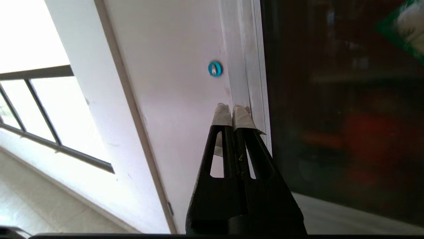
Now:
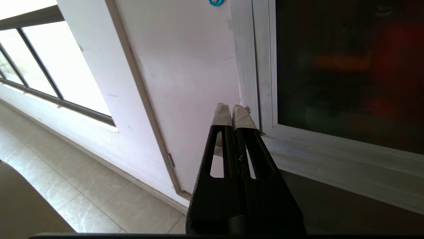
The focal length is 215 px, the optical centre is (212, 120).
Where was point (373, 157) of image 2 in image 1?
[359, 218]
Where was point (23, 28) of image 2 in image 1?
[31, 80]
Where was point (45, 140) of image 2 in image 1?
[36, 186]
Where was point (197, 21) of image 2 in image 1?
[198, 86]
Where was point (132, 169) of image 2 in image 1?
[129, 217]
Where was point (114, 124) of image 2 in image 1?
[113, 172]
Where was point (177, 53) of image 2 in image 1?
[179, 110]
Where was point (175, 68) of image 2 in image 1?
[177, 123]
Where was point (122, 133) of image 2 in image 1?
[120, 181]
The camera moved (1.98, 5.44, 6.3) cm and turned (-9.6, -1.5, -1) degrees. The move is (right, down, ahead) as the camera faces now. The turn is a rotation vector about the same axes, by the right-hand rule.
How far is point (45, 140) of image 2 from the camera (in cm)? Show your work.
Same point in image 1: (36, 186)
Lens distortion: small
With the camera's turn undone = (36, 186) rotated by (9.6, 1.5, 1) degrees = (50, 144)
Shift in x = 50 - 45 = 5 px, too small to triangulate
Depth ~ 242.2 cm
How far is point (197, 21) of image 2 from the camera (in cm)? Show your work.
Same point in image 1: (198, 86)
Lens distortion: small
With the camera's turn undone = (198, 86) rotated by (9.6, 1.5, 1) degrees = (204, 48)
Shift in y = 48 - 21 = 27 px
Pixels from centre = 48 - 120 = -72 px
Depth = (focal length * move down - pixels from centre * move ahead) / shift = (215 * 5.44 - (-72) * 6.3) / 27 = (1169.6 - (-453.6)) / 27 = 1623.2 / 27 = 60.1 cm
